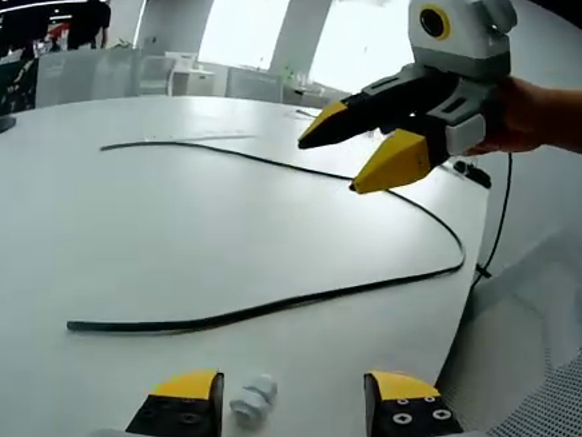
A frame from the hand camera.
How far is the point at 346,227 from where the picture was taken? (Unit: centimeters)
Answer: 39.9cm
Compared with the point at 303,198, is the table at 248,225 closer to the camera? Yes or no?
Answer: yes
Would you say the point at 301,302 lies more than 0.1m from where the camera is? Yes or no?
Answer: yes
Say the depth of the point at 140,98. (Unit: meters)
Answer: 0.920m
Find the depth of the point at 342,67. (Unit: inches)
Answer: 112.0in
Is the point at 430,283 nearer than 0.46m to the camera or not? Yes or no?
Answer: yes
